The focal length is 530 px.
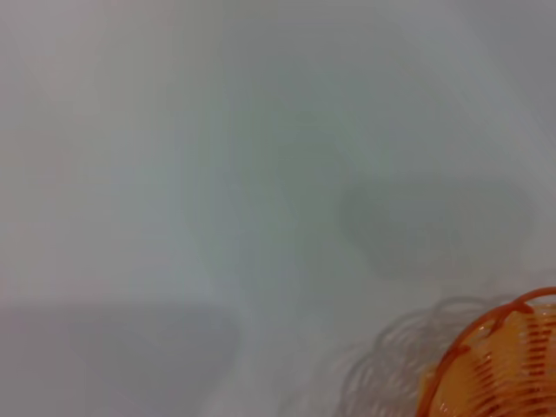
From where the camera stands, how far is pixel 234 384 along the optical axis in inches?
7.71

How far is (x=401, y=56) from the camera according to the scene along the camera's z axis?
29.3 cm

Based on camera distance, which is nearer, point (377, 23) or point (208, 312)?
point (208, 312)

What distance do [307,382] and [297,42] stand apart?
6.86 inches

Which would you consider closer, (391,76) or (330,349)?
(330,349)

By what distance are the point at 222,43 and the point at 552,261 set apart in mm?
191

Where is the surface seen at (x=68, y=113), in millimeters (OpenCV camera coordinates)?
(-89, -43, 233)

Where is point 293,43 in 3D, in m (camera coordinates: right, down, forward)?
(0.011, -0.088, 0.280)

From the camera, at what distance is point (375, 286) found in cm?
22.3

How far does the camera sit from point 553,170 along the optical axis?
0.911ft

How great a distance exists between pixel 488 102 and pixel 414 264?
0.12 m

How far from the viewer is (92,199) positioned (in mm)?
218

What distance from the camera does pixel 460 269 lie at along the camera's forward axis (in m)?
0.24

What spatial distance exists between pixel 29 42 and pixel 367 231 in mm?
177

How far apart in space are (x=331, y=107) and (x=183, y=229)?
10.0cm

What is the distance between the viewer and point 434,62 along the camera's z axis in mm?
295

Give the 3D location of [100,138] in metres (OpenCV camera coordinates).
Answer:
(-0.074, -0.031, 0.230)

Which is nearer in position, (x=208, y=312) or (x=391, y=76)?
(x=208, y=312)

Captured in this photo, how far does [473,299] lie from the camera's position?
231mm

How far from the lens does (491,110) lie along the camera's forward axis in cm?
28.8

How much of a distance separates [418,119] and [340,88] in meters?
0.04
